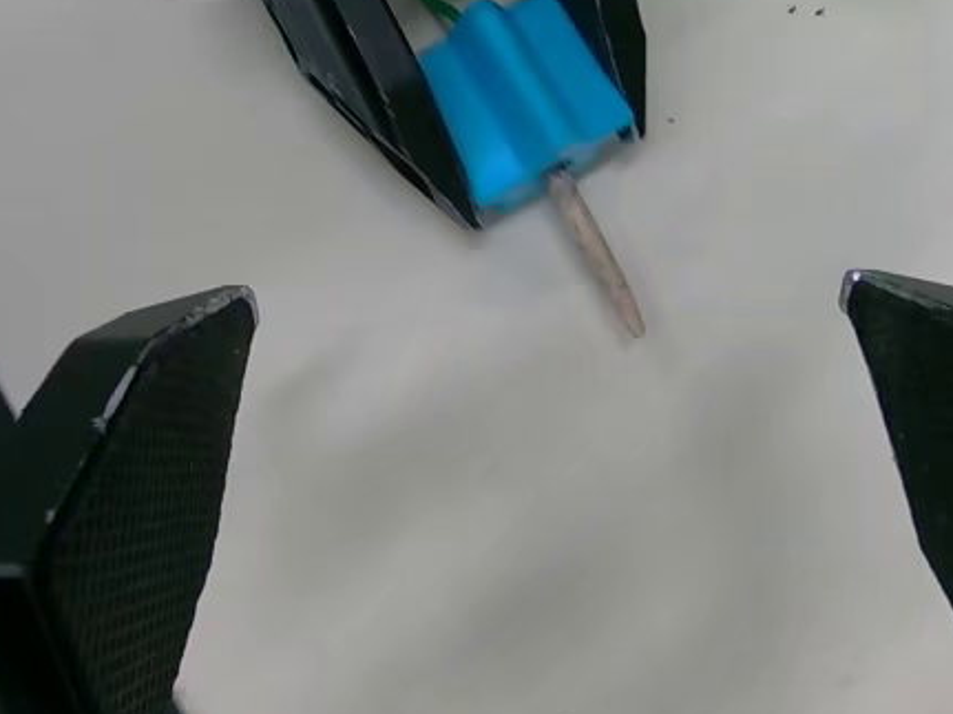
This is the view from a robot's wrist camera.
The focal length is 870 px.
Camera-to-blue block range? In centimetres, please. Tell me briefly.

Approximately 15 cm.

Planning a pinch grasp on the blue block: how wide is it? In centimetres, please. Tell me briefly.

Looks like 3 cm.

